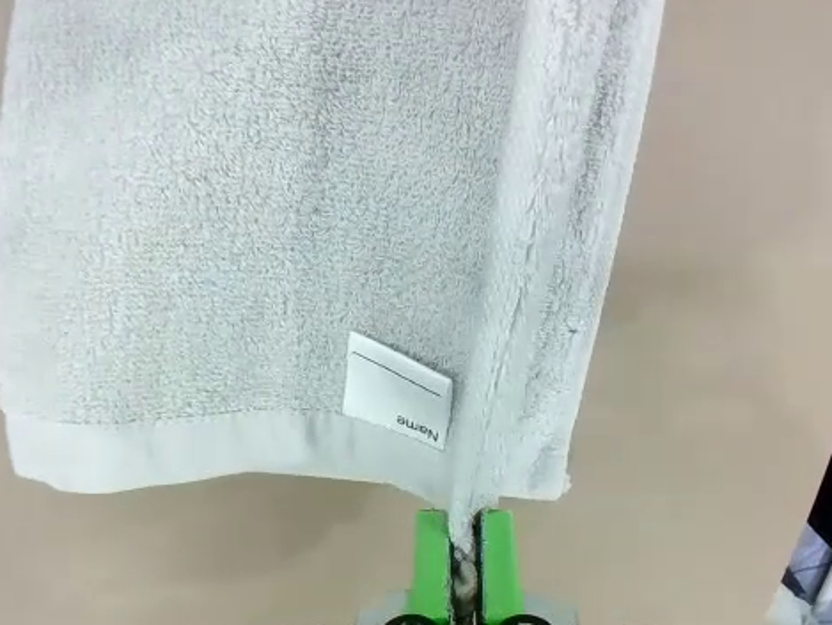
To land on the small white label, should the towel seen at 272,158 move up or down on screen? down
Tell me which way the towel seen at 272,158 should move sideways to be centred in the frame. right
